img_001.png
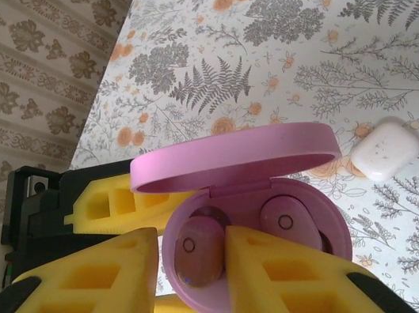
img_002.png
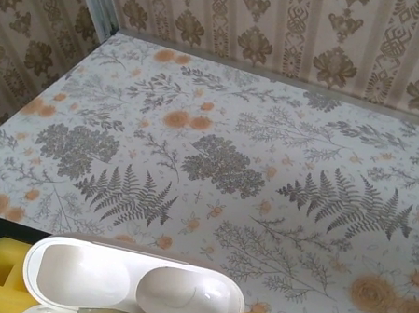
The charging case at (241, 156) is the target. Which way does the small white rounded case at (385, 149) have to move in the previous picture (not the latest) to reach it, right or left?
Left.
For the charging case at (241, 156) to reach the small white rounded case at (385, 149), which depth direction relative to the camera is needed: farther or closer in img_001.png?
Farther.
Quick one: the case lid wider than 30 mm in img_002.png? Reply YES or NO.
NO.
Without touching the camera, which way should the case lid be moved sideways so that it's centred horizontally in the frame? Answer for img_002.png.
Right.
